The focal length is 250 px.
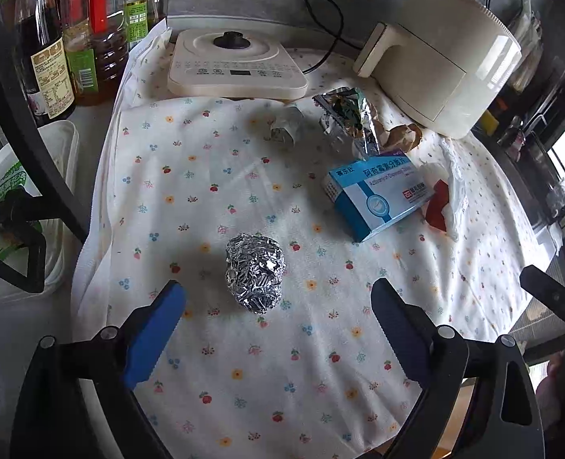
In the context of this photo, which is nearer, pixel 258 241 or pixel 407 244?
pixel 258 241

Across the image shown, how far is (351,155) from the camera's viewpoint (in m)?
0.219

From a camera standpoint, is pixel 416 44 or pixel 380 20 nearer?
pixel 416 44

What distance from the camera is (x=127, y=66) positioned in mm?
201

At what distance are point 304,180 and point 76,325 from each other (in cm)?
20.7

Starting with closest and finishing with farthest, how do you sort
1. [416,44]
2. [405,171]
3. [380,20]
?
[405,171] < [416,44] < [380,20]

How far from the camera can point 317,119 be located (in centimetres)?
27.0

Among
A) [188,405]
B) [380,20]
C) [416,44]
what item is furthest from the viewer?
[380,20]

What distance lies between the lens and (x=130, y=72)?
0.680ft

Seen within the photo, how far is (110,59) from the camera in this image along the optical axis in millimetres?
182

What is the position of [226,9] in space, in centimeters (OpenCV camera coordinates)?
(-9.5, -38.3, 29.9)

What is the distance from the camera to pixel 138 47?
22.6cm

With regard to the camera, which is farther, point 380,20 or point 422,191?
point 380,20

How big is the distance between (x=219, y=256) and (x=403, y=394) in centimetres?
17.7

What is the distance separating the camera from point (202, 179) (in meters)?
0.194

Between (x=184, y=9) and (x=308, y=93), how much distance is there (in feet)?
0.916

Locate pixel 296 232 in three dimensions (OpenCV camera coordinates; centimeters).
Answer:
(1.1, 0.3, 19.3)

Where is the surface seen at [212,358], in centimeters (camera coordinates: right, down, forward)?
(-4.2, 8.0, 13.4)

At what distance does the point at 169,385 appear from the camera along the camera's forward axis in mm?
116

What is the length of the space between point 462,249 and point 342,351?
19.6 centimetres

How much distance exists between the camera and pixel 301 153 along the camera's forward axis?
9.36 inches

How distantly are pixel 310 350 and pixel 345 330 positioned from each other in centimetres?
3.1

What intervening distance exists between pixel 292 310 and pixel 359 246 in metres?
0.080
